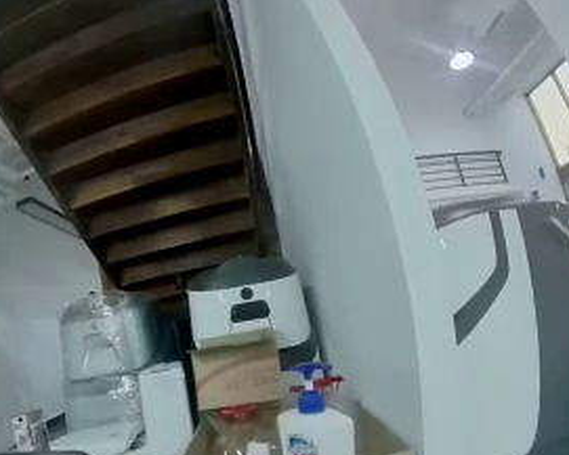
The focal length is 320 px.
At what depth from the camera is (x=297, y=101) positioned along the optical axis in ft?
4.12

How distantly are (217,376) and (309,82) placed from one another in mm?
1014

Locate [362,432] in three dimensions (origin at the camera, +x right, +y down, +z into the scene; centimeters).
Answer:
(28.5, 62.4, 89.3)

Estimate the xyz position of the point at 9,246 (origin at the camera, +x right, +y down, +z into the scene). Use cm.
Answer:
(-263.5, 0.5, 240.0)

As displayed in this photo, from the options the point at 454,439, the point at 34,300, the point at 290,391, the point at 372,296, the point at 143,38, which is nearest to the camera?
the point at 454,439

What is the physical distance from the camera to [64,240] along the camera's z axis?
3282 mm

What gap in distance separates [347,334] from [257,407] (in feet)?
1.34

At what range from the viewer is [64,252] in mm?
3246

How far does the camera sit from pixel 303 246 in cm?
170.2

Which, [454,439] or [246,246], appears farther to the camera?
[246,246]

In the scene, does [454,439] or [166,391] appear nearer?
[454,439]

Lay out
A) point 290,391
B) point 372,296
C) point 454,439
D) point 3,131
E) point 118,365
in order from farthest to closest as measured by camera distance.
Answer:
point 3,131
point 118,365
point 290,391
point 372,296
point 454,439

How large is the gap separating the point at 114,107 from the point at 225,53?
648 millimetres

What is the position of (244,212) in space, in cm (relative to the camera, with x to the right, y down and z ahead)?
(-28.0, -11.0, 233.5)

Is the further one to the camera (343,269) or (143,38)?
(143,38)

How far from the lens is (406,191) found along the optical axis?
0.72m

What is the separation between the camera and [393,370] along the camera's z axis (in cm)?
74.6

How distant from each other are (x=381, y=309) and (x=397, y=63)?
484.3cm

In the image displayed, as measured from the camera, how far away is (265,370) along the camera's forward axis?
102.3 cm

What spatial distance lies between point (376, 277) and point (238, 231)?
1584 millimetres

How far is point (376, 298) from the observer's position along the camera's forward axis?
0.83 meters

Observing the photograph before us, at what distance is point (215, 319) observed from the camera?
1.28 metres

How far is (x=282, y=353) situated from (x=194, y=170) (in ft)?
4.07
